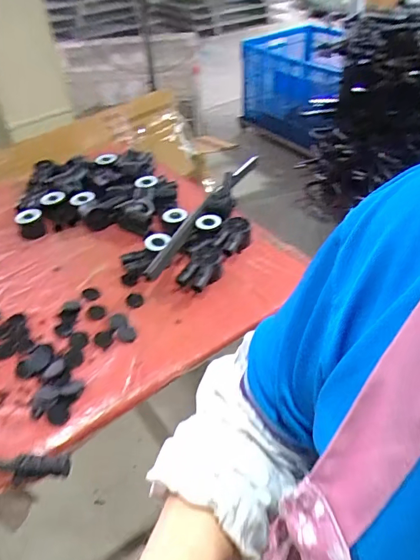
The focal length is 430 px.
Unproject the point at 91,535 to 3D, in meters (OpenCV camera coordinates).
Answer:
(-0.357, 0.769, 1.299)

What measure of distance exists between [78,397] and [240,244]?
428 millimetres

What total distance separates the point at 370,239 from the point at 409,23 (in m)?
1.936

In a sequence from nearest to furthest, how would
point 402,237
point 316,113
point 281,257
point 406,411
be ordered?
point 406,411 < point 402,237 < point 281,257 < point 316,113

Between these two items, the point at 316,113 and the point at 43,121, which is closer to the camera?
the point at 43,121

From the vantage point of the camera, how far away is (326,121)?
2.257m

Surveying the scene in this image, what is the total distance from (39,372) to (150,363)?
173mm

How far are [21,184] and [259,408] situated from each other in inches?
37.65

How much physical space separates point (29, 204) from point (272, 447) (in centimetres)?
90.6

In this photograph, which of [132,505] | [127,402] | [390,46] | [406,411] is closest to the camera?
[406,411]

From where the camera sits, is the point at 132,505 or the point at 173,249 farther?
the point at 132,505

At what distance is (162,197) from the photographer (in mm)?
1040

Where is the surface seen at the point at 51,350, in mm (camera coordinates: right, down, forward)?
(-269, 119, 732)

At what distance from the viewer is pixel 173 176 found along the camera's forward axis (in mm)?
1159

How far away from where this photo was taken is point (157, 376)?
0.691 meters

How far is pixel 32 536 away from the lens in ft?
4.027

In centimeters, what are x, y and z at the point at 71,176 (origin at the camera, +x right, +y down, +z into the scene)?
(-34.8, -26.1, 108.5)

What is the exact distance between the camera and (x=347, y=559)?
7.57 inches

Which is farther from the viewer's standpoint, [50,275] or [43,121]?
[43,121]

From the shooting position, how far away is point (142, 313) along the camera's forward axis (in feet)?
2.553

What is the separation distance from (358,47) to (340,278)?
2.049m

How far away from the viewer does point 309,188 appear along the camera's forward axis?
2567mm

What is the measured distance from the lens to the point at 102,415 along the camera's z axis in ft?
2.097
